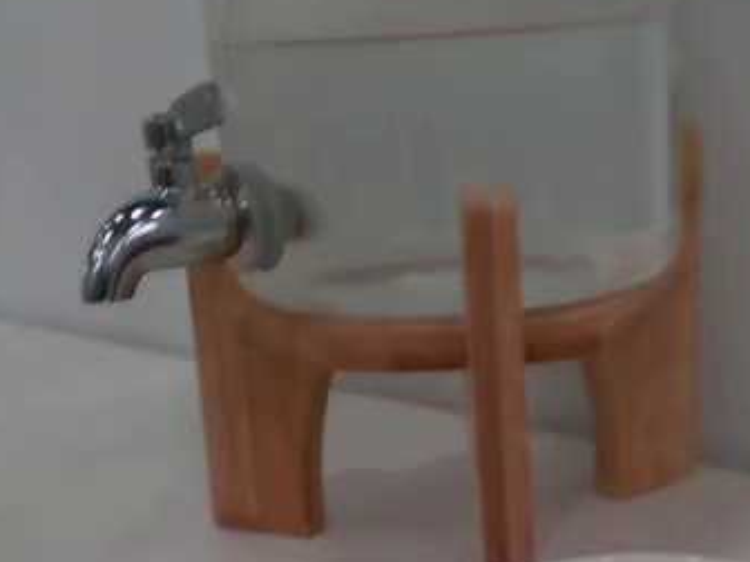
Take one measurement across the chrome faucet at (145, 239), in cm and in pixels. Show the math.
Real span ≈ 6.0 cm
Opposite edges: (83, 285), (247, 166)
Span in the image = √((247 - 83)² + (285 - 166)²) = 203 px
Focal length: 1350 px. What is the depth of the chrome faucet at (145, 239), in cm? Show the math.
Depth = focal length · real span / span in the image = 1350 · 6.0 / 203 = 39.9 cm
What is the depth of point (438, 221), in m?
0.412
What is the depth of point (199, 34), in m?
0.686
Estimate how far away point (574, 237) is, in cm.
42.2
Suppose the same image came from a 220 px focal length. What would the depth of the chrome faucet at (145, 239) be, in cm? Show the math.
Depth = focal length · real span / span in the image = 220 · 6.0 / 203 = 6.5 cm
